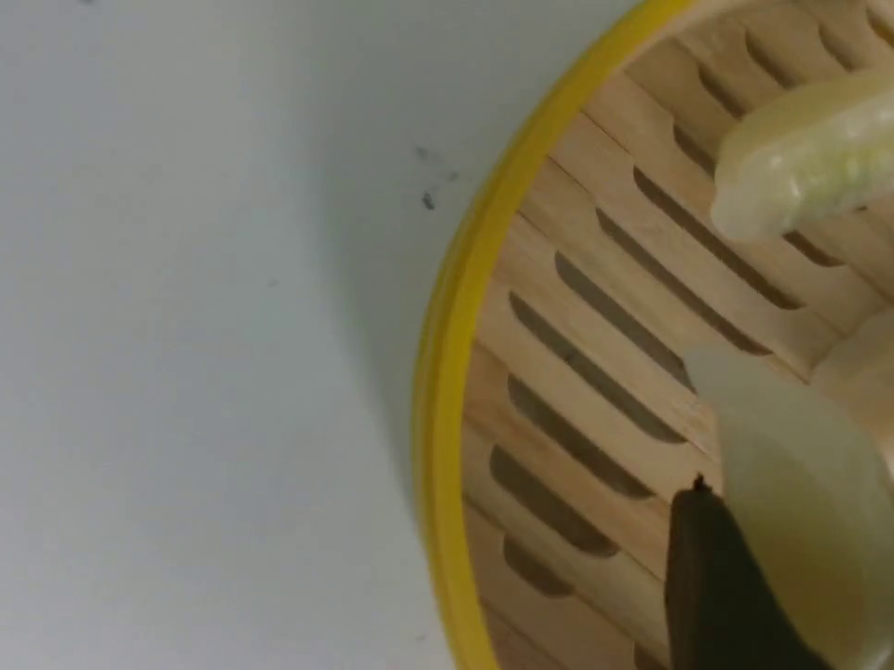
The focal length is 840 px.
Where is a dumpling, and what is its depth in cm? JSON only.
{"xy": [826, 150], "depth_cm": 17.3}
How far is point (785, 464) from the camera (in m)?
0.108
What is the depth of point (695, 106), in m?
0.183
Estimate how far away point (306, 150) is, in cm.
20.7
